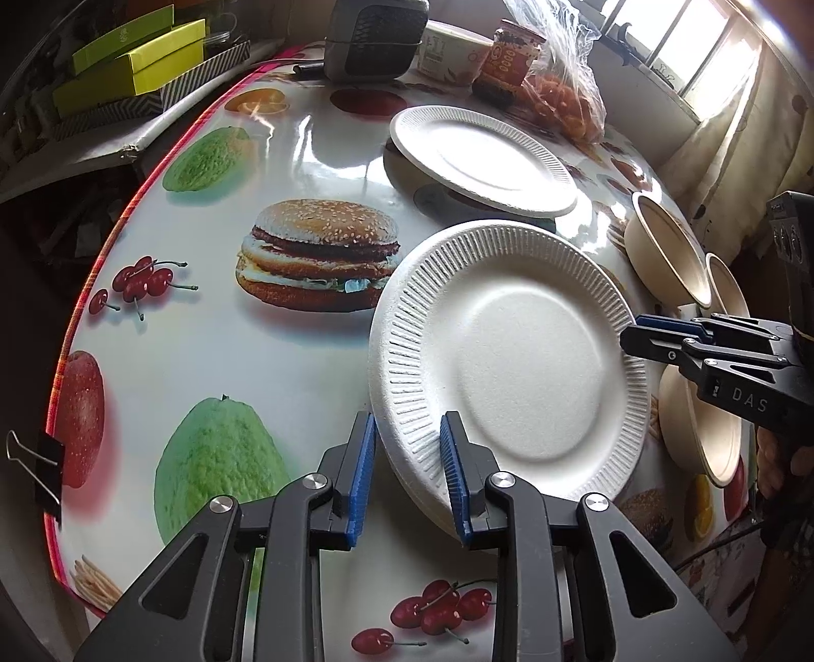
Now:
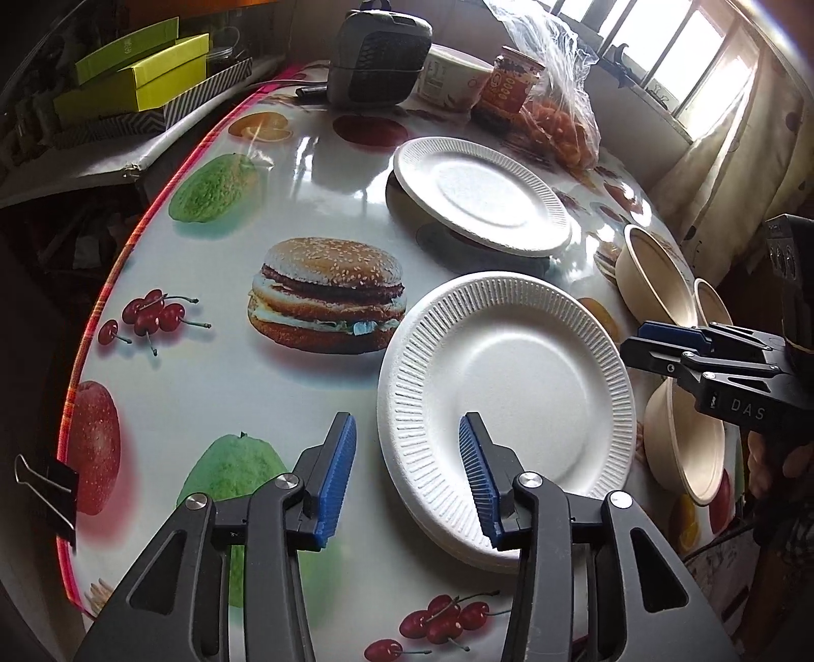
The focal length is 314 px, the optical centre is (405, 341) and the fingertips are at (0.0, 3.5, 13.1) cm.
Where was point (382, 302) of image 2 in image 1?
[376, 260]
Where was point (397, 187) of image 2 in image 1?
[395, 152]
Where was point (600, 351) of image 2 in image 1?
[612, 309]
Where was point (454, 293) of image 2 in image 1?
[453, 240]
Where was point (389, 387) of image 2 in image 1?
[381, 346]
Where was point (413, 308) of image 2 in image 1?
[406, 259]
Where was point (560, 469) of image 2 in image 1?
[572, 439]
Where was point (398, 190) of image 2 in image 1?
[396, 154]
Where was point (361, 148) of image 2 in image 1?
[359, 118]
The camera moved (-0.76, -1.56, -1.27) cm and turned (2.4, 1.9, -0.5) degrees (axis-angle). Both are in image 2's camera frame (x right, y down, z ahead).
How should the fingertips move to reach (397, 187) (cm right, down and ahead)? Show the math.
Same point in image 1: (395, 152)
Lens distortion: too large to triangulate
Depth by eye ≈ 24.2 cm
Right of the camera ≈ -0.6 cm
Down from the camera ≈ -13.0 cm
Offset = (right, down, depth) − fingertips = (-0.6, -13.0, 24.2) − (0.0, 3.5, 13.1) = (-0.6, -16.5, 11.1) cm
Is that point where the fingertips would close? no
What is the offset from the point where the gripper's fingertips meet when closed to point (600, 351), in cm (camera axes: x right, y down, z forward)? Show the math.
Same point in image 1: (612, 309)
Lens distortion: too large to triangulate
Depth by eye ≈ 19.1 cm
Right of the camera ≈ 13.8 cm
Down from the camera ≈ 0.7 cm
Offset = (right, down, depth) − fingertips = (13.8, 0.7, 19.1) − (0.0, 3.5, 13.1) = (13.8, -2.8, 6.0) cm
Is that point where the fingertips would close? no
